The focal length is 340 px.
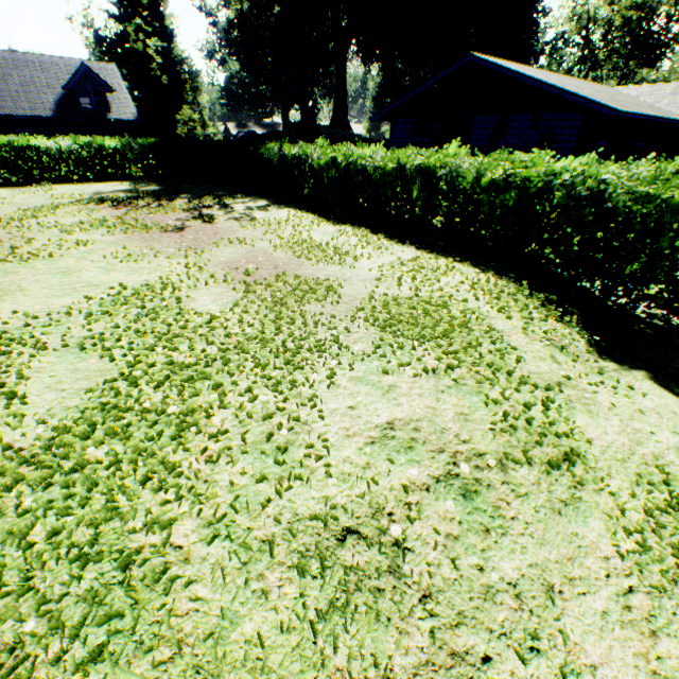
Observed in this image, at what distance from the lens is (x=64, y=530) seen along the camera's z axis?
269cm

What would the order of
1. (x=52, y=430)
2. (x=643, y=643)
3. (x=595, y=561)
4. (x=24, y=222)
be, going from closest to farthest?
(x=643, y=643) < (x=595, y=561) < (x=52, y=430) < (x=24, y=222)

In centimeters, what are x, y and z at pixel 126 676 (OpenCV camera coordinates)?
(-119, 188, 189)

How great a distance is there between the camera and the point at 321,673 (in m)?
2.28

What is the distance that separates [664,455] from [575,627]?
9.71 ft

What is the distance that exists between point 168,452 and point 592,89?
23.0 meters

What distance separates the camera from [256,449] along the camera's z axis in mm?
3375

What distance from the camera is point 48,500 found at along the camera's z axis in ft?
9.37

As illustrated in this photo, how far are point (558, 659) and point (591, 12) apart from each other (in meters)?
73.6

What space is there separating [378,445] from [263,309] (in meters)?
3.44

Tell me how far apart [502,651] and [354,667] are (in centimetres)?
123

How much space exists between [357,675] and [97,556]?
2.01m

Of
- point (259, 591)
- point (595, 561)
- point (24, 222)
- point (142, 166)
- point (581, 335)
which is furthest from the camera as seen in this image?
point (142, 166)

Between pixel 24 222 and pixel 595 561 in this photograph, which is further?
pixel 24 222

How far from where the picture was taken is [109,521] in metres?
2.68

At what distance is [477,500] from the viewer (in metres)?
3.35

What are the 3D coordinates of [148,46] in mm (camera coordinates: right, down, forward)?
(-29455, -45120, 52219)

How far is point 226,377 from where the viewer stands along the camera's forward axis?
432 cm

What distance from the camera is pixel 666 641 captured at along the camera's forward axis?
9.19 feet

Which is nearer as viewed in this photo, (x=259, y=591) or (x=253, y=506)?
(x=259, y=591)

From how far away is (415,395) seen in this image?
422 cm

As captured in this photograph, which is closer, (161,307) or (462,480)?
(462,480)

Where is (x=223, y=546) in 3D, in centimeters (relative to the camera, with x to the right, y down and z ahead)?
(-90, 160, 262)
